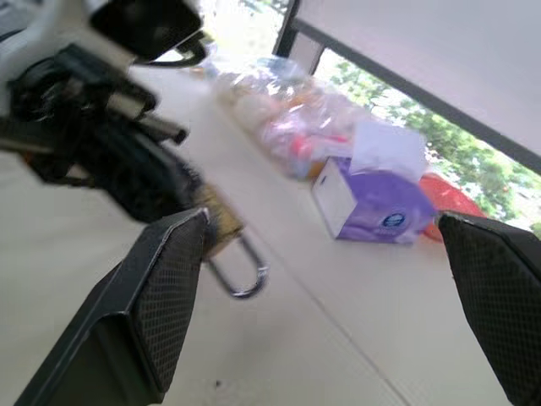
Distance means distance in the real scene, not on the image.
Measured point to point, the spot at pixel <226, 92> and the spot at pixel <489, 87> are 47 centimeters apart.
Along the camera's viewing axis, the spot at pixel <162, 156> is 14 centimeters out.
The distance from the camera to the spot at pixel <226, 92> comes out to 55 centimeters.
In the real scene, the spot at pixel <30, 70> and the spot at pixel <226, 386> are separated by 21 centimeters, point to point.
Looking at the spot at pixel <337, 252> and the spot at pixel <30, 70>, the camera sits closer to the spot at pixel <30, 70>.
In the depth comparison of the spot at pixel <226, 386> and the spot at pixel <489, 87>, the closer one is the spot at pixel <226, 386>.
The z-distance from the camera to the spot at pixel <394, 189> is 43 centimeters.
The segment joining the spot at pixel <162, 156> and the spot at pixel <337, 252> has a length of 29 centimeters.
